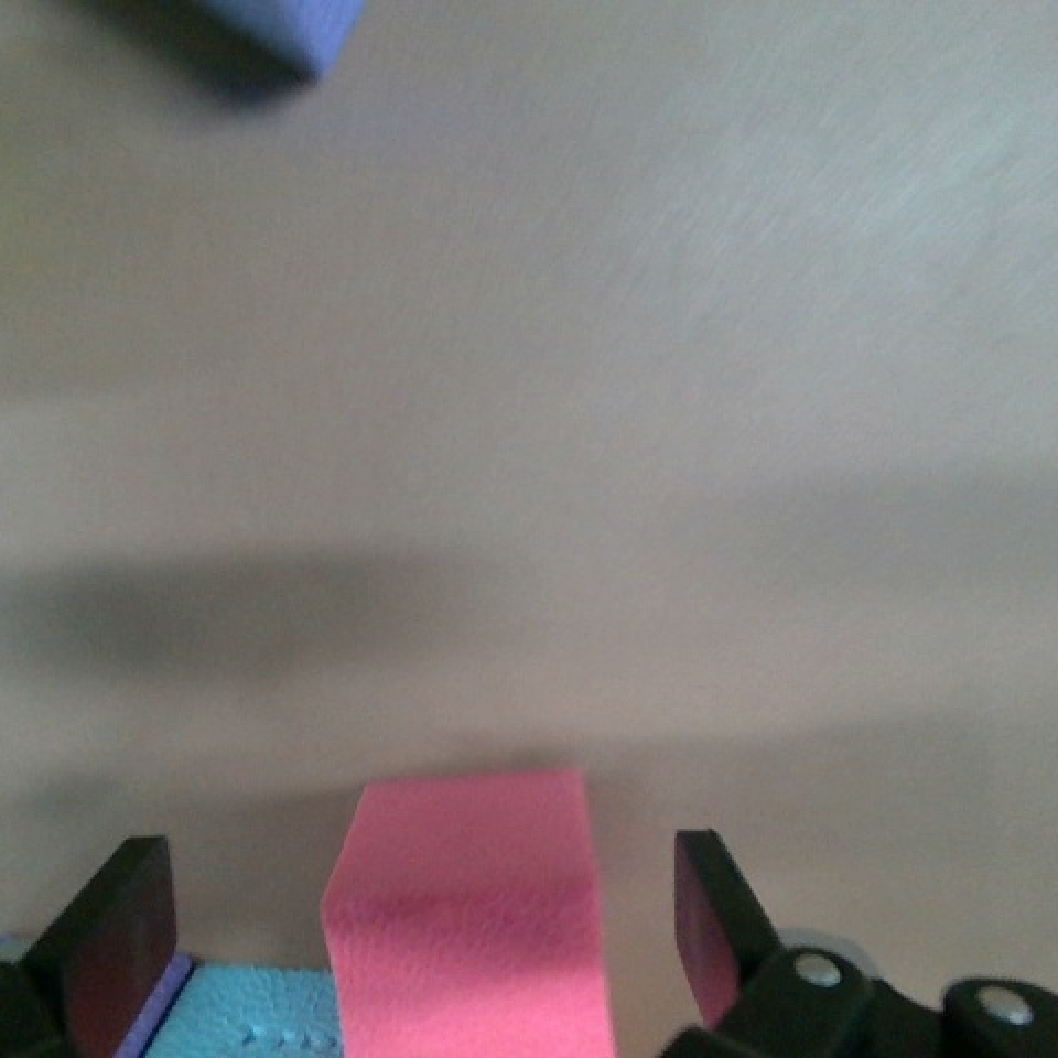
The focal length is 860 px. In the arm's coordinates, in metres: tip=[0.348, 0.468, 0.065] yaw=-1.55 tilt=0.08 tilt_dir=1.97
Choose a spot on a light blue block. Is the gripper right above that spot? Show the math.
Light blue block: at (236, 1012)
Going straight down, the gripper lands at: (460, 717)
Gap right in the image ≈ -0.061 m
Gap up in the image ≈ -0.078 m
Image right, in the arm's axes = (cos(yaw), sin(yaw)) = (cos(-1.55), sin(-1.55)) = (0.021, -1.000)
Image up, in the arm's axes = (-sin(yaw), cos(yaw)) = (1.000, 0.021)
Move = gap right × image right + gap up × image up = -0.061 × (0.021, -1.000) + (-0.078) × (1.000, 0.021) = (-0.079, 0.059) m
New position = tip + move = (0.348, 0.468) + (-0.079, 0.059) = (0.269, 0.527) m
Length of the move = √((-0.079)² + 0.059²) = 0.099 m
Lined up (within 0.02 m)? 0.099 ≥ 0.02, so no
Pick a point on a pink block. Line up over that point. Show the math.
Pink block: at (461, 904)
Going straight down, the gripper lands at: (460, 717)
Gap right in the image ≈ 0.006 m
Gap up in the image ≈ -0.019 m
Image right, in the arm's axes = (cos(yaw), sin(yaw)) = (cos(-1.55), sin(-1.55)) = (0.021, -1.000)
Image up, in the arm's axes = (-sin(yaw), cos(yaw)) = (1.000, 0.021)
Move = gap right × image right + gap up × image up = 0.006 × (0.021, -1.000) + (-0.019) × (1.000, 0.021) = (-0.019, -0.006) m
New position = tip + move = (0.348, 0.468) + (-0.019, -0.006) = (0.329, 0.462) m
Length of the move = √((-0.019)² + (-0.006)²) = 0.01992 m
Lined up to begin with (within 0.02 m)? 0.01992 < 0.02, so yes
